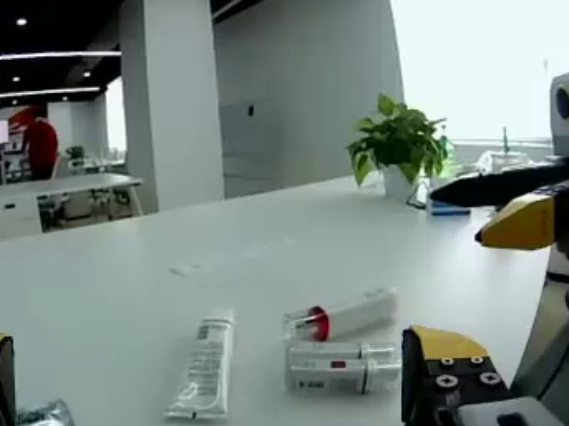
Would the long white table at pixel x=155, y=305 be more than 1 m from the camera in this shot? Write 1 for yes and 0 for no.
0
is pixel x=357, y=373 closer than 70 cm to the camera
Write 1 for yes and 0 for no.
1
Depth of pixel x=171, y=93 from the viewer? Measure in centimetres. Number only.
272.5
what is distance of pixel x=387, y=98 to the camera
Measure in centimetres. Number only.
124.1
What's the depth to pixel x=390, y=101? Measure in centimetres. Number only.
123.9
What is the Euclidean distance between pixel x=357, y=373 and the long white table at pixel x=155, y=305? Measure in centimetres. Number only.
34.3
